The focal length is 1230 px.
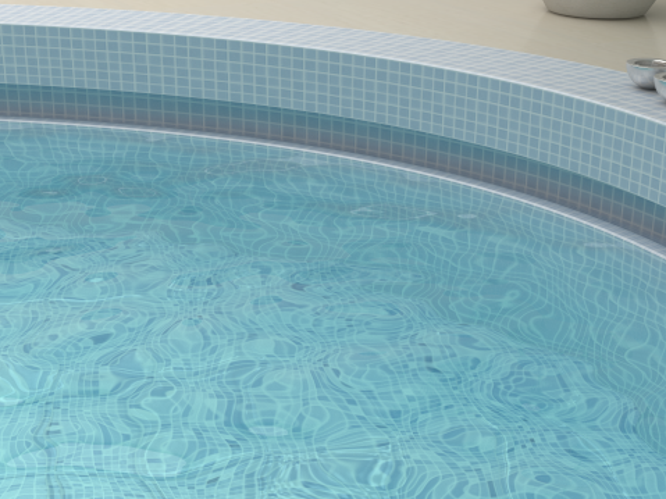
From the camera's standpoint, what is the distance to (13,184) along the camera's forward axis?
11.7 ft

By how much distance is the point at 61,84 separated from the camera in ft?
13.6

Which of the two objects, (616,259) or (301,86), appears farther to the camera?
(301,86)

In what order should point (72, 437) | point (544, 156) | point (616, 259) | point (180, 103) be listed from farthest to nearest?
point (180, 103)
point (544, 156)
point (616, 259)
point (72, 437)

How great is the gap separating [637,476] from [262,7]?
330 centimetres

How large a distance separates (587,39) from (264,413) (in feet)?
8.65

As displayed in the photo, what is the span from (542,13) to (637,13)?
37 centimetres

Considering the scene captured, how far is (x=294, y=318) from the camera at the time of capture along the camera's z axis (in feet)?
8.81

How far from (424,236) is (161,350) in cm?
93

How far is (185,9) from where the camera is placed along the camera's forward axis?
491 cm

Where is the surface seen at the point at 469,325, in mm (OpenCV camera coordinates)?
(296, 166, 2661)

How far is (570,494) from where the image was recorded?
2.01m

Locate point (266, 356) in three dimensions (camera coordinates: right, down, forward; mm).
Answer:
(-135, 218, 2505)

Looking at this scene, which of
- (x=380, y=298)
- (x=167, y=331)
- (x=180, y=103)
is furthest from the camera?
(x=180, y=103)

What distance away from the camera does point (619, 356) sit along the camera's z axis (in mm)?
2522

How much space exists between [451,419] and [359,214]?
1.19 m

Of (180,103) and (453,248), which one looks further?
(180,103)

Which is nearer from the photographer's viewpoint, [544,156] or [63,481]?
[63,481]

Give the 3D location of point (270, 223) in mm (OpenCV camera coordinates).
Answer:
(-166, -70, 3286)

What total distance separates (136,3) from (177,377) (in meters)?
2.93

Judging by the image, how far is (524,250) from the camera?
311cm

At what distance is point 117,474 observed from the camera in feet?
6.77

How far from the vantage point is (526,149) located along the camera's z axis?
3427 millimetres
